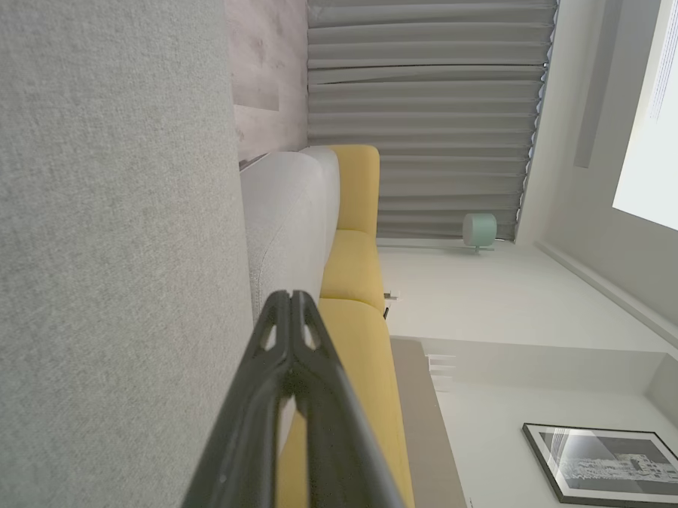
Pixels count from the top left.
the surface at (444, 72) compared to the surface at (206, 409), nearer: The surface at (206, 409)
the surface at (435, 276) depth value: 295 centimeters
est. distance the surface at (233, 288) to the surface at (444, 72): 361 centimeters
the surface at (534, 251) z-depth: 361 centimeters
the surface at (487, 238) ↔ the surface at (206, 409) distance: 334 centimeters
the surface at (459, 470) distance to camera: 158 centimeters
